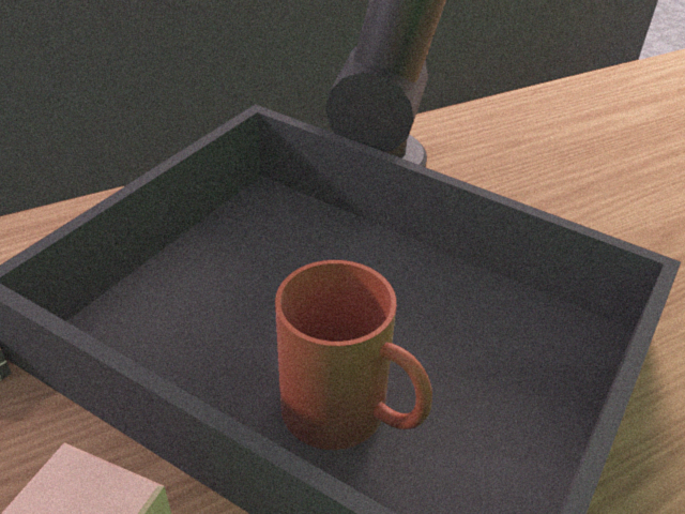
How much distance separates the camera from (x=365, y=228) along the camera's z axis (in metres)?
0.631

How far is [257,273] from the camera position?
22.88 inches

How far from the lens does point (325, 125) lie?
3.506 feet

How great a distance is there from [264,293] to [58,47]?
0.459 metres

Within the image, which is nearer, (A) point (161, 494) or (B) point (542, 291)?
(A) point (161, 494)

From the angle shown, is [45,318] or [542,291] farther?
[542,291]

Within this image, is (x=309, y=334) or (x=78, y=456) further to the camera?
(x=309, y=334)

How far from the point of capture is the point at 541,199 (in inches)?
26.73

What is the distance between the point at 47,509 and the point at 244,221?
353mm

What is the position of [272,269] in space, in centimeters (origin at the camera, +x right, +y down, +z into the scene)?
(-6.0, 1.1, 58.6)

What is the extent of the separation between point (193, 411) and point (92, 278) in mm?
202

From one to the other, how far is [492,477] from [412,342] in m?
0.124

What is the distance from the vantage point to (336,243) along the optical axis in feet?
2.014

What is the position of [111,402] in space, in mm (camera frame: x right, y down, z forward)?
(-147, 93, 442)

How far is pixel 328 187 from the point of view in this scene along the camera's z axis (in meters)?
0.647

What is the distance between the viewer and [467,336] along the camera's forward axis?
20.96 inches

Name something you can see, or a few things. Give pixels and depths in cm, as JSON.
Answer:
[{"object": "mug", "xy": [347, 373], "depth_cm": 40.2}]

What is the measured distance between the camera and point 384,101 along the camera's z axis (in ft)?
1.934
